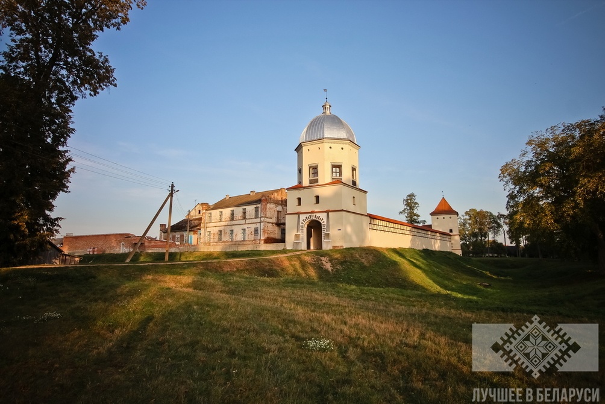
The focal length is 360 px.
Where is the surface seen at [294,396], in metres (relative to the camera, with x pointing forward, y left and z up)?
(5.77, 0.13, -3.14)

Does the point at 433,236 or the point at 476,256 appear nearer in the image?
the point at 433,236

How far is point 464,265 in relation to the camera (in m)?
42.4

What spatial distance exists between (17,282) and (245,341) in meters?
9.27

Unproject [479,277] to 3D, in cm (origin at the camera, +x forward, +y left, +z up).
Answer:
(3578, -1772, -752)

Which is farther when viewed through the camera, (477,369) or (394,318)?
(394,318)

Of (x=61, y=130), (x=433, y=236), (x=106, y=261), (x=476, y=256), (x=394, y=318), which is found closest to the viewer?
(x=394, y=318)

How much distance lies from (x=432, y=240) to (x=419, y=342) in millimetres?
47794

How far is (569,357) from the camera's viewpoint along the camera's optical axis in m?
7.30

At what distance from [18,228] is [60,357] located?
14.0 metres

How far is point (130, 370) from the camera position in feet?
21.1

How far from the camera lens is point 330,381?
6.38 meters

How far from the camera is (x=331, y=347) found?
795cm

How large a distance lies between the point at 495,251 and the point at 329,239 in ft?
199

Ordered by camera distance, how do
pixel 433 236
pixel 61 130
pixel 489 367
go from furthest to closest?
1. pixel 433 236
2. pixel 61 130
3. pixel 489 367

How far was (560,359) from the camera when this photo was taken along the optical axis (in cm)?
728

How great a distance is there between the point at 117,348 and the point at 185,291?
19.4 ft

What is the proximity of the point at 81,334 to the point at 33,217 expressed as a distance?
12547mm

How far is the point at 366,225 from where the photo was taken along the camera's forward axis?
37969 mm

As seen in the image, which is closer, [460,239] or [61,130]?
[61,130]

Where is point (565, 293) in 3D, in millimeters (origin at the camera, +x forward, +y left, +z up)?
(17844, -13140, -4591)

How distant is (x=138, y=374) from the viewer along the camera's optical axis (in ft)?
20.6

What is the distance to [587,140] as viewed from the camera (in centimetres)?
2002
